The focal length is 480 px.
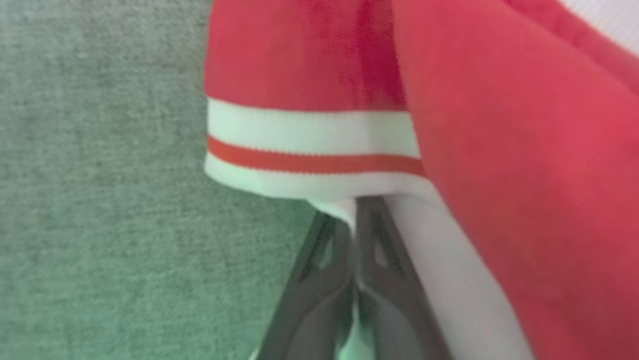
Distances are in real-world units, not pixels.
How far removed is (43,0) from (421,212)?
89 mm

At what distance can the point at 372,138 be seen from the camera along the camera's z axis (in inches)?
3.72

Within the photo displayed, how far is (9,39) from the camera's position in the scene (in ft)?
0.326

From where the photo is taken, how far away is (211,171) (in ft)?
0.313

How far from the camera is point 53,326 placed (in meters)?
0.110

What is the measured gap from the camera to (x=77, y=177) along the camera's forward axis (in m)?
0.104

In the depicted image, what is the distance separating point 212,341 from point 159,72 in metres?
0.060

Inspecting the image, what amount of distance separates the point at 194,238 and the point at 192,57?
0.128 ft

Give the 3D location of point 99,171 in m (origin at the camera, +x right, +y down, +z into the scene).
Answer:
(-0.046, -0.002, 0.104)

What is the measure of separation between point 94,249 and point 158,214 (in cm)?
1.5

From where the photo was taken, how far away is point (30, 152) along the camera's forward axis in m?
0.103

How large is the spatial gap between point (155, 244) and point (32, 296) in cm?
2.8

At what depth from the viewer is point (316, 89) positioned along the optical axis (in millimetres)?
92

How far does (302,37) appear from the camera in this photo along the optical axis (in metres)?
0.089

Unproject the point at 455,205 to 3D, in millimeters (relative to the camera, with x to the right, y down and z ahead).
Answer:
(27, 5, 93)

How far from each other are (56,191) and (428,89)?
8.0cm

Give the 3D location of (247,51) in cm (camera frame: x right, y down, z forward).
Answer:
(-1.4, -2.4, 9.0)

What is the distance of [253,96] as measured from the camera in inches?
3.58
